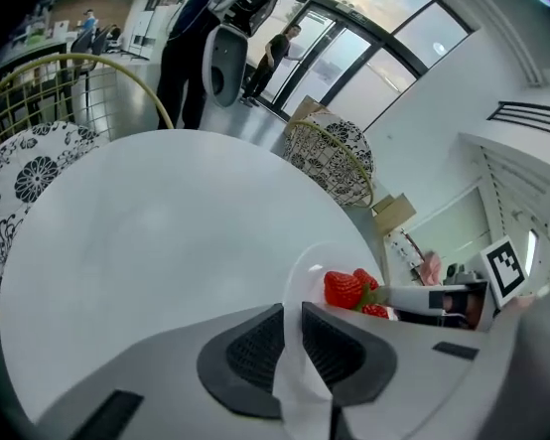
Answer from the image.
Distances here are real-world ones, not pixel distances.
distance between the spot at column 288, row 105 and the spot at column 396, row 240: 399 cm
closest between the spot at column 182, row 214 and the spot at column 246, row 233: the spot at column 182, row 214
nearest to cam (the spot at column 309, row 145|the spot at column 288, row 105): the spot at column 309, row 145
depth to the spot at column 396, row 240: 293 cm
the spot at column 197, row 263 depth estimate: 12 cm
